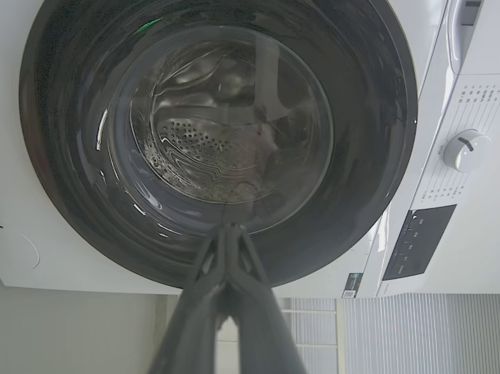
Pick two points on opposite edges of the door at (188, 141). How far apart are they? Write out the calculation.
Physical size ≈ 49.0 cm
Edge pixels: (25, 141), (413, 141)
Apparent size = 413 - 25 = 388 px
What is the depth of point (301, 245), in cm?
48.8
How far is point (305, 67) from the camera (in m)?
0.38
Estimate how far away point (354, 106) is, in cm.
37.4
